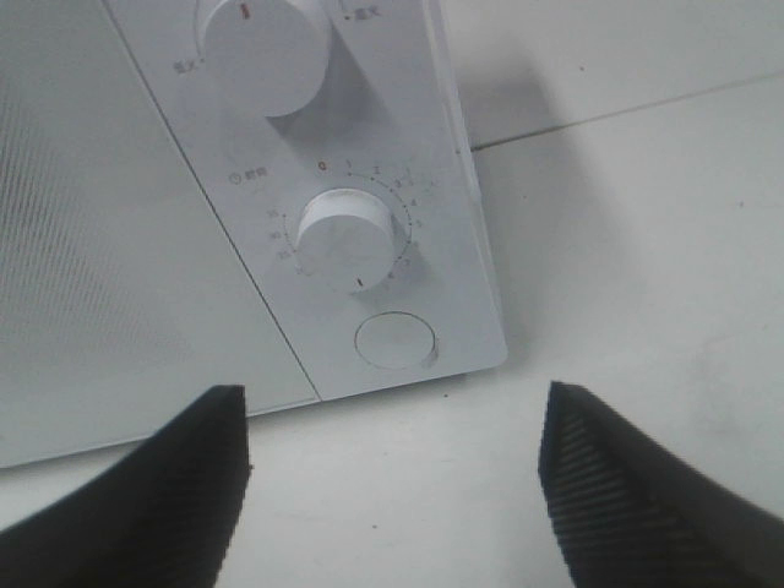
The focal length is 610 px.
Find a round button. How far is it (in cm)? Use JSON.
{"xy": [396, 341], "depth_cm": 27.6}
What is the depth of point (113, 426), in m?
0.321
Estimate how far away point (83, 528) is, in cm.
7.0
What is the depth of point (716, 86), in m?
0.488
